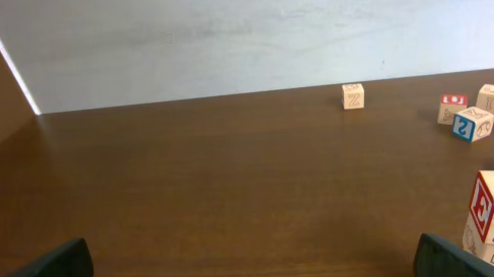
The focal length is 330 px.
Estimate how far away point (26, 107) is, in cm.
68.7
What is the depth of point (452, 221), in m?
0.30
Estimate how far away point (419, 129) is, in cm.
44.3
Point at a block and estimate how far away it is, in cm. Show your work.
Location: (472, 120)
Edge pixels: (455, 117), (490, 131)
Apparent size = sqrt((490 - 455)^2 + (131 - 117)^2) = 38 px
Actual size ≈ 4.3 cm
Distance = focal length * actual size / apparent size = 330 * 4.3 / 38 = 37.3 cm
